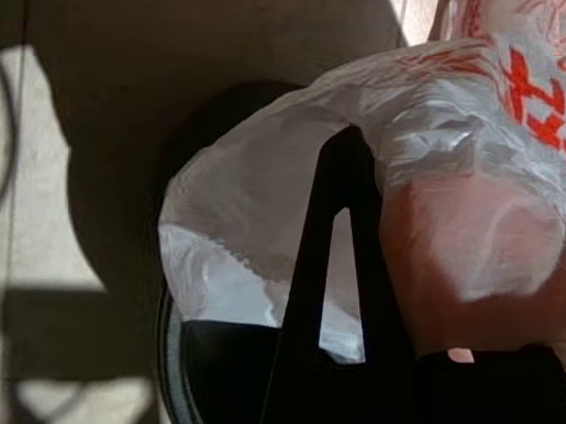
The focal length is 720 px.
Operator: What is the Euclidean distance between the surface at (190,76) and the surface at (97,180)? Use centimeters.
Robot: about 11.4 cm
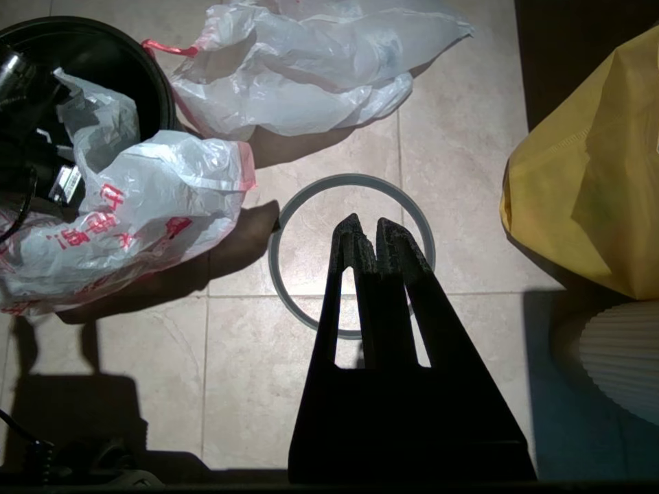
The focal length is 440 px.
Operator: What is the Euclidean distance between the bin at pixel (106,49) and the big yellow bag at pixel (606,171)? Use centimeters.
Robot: about 52.6 cm
